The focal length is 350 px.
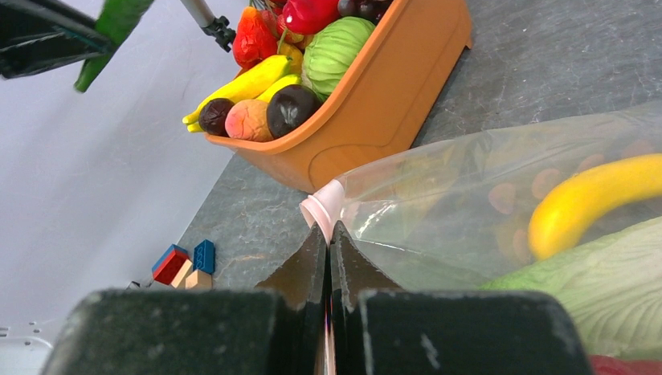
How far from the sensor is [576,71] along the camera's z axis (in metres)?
0.38

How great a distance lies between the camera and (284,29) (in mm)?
451

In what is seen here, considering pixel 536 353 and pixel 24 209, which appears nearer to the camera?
pixel 536 353

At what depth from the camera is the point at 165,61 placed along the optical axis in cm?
74.7

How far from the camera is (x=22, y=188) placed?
2.016 ft

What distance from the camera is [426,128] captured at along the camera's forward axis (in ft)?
1.55

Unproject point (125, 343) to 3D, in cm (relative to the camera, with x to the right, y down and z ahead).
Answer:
(-1.8, 1.4, 3.1)

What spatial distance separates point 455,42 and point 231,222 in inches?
18.51

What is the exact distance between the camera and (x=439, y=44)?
0.43m

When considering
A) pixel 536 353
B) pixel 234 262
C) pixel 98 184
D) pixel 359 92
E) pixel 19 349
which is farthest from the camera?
pixel 98 184

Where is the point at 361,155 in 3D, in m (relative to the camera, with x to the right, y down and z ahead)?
(0.033, -0.036, 0.386)

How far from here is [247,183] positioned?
68.2 cm

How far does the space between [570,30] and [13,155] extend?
2.867 feet

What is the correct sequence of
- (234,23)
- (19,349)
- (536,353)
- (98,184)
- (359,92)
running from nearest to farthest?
(536,353), (359,92), (19,349), (98,184), (234,23)

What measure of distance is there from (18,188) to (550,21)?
2.891 feet

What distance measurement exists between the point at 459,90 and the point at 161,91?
61.3 cm

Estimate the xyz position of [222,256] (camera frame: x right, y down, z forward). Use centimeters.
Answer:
(-18.8, 11.9, 60.0)

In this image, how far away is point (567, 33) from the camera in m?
0.42

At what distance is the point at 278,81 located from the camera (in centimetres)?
43.2

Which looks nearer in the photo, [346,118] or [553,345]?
[553,345]

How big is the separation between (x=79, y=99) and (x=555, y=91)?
77.9cm

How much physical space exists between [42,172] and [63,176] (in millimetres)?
32

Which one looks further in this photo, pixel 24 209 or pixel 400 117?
pixel 24 209
